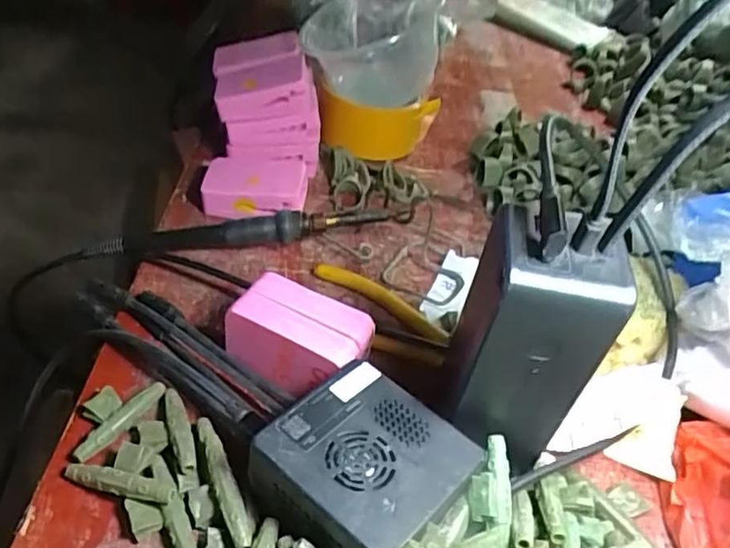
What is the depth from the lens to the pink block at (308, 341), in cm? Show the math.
Edges: (235, 301), (362, 357)
Physical span across the view ≈ 7.4 cm
Span in pixels = √((362 - 235)² + (357 - 301)²) = 139 px
Focal length ≈ 610 px
Depth = focal length × physical span / span in pixels = 610 × 7.4 / 139 = 32.5 cm
